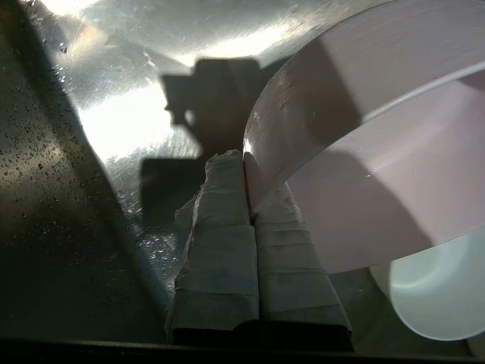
Input: Next, the distance between the white bowl seen at (x=459, y=287) and the spot at pixel (x=183, y=27). (Unit: centimeters)
Output: 30
Input: Which one is closer to the lens, the white bowl seen at (x=459, y=287) or the spot at pixel (x=162, y=148), in this image?
Output: spot at pixel (x=162, y=148)
Input: Length of the straight line joining the spot at pixel (x=150, y=177) and the spot at pixel (x=375, y=308)? (Unit: centimeters)
Output: 22
Input: Depth-wise, which is further back, the spot at pixel (x=150, y=177) or the spot at pixel (x=117, y=34)?
Output: spot at pixel (x=150, y=177)
Input: distance the spot at pixel (x=162, y=148) and the spot at pixel (x=117, y=34)
(Unit: centimeters)
Output: 8
